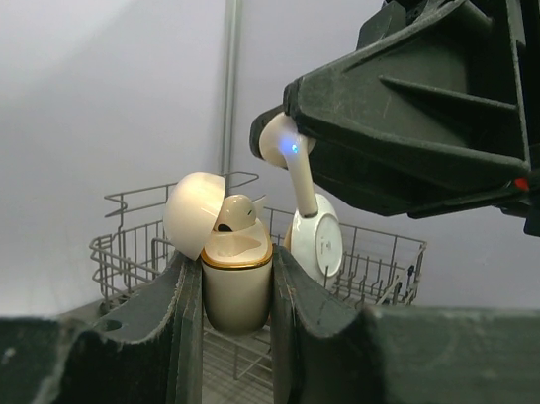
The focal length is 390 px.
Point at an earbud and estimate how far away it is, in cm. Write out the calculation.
Pixel: (238, 214)
Edge pixels: (235, 195), (235, 230)
Span in pixels = 230 − 195 = 35 px
Physical span ≈ 1.1 cm
Distance = focal length × physical span / span in pixels = 390 × 1.1 / 35 = 12.3 cm
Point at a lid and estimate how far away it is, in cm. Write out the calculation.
Pixel: (194, 202)
Edge pixels: (175, 247), (208, 173)
Span in pixels = √((208 − 175)² + (247 − 173)²) = 81 px
Physical span ≈ 2.4 cm
Distance = focal length × physical span / span in pixels = 390 × 2.4 / 81 = 11.6 cm
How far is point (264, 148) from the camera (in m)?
0.121
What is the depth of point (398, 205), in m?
0.160
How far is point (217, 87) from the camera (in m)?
1.020
